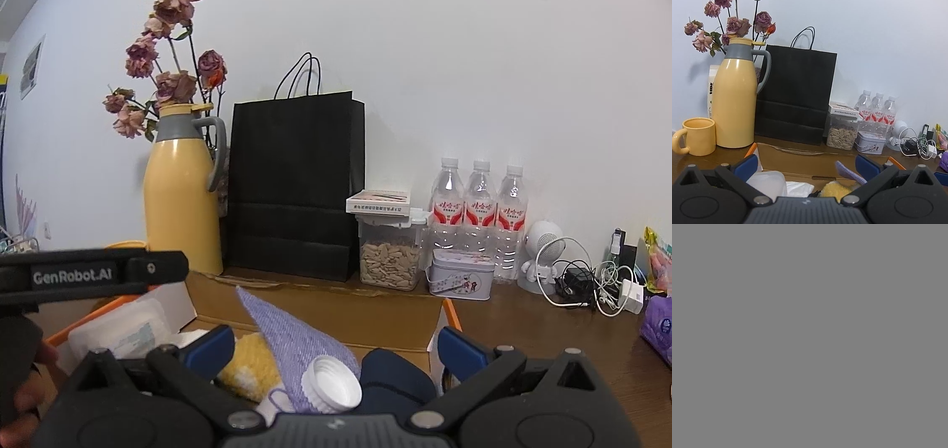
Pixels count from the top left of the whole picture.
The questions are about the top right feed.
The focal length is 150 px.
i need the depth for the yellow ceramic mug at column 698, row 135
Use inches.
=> Looking through the camera, the yellow ceramic mug at column 698, row 135 is about 11.6 inches away.
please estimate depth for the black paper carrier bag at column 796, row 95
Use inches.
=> The distance between the camera and the black paper carrier bag at column 796, row 95 comes out to 20.2 inches.
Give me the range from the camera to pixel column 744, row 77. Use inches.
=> From the lens, pixel column 744, row 77 is about 14.8 inches away.
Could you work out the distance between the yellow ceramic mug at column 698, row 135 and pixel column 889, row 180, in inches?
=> The distance separating the yellow ceramic mug at column 698, row 135 and pixel column 889, row 180 is roughly 15.2 inches.
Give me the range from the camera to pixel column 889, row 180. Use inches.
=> The camera sees pixel column 889, row 180 at a depth of 2.9 inches.
